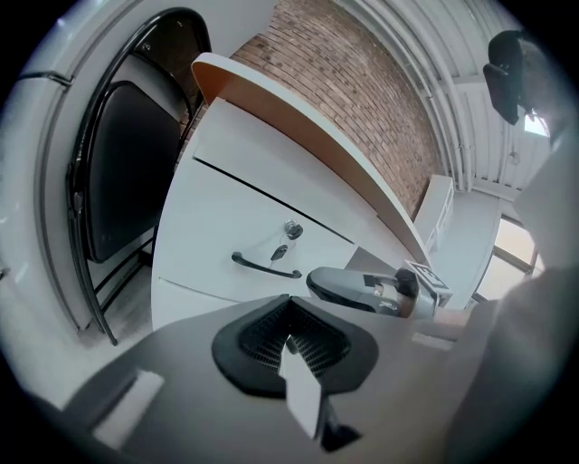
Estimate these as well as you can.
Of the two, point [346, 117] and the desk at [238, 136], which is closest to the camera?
the desk at [238, 136]
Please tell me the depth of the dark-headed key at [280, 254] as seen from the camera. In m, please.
approximately 0.190 m
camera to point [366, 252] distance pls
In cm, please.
approximately 32.8 cm
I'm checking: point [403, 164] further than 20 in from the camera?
yes
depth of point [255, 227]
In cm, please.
approximately 18.6 cm
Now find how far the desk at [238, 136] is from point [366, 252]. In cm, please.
approximately 36.8 cm
